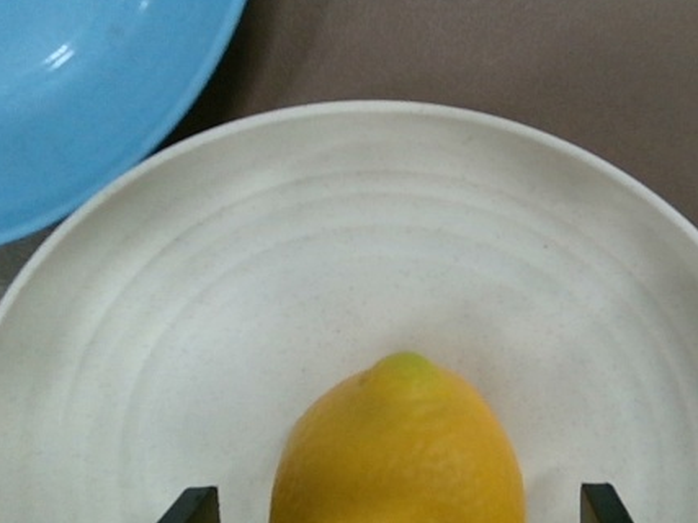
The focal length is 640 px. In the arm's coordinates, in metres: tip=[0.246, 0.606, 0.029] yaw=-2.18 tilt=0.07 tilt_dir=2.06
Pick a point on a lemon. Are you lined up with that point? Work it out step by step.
Lemon: at (401, 518)
Where the gripper would land: (400, 497)
Gap right in the picture ≈ 0.003 m
Gap up in the picture ≈ 0.014 m (measured parallel to the ground, though from here the point appears below the landing spot)
Picture right, in the arm's axes = (cos(yaw), sin(yaw)) = (cos(-2.18), sin(-2.18)) = (-0.572, -0.820)
Picture up, in the arm's axes = (-sin(yaw), cos(yaw)) = (0.820, -0.572)
Move = gap right · picture right + gap up · picture up = 0.003 · (-0.572, -0.820) + 0.014 · (0.820, -0.572) = (0.010, -0.010) m
Goal = tip + move = (0.246, 0.606) + (0.010, -0.010) = (0.256, 0.596) m
Distance to move = √(0.010² + (-0.010)²) = 0.014 m
Lined up (within 0.02 m)? 0.014 < 0.02, so yes
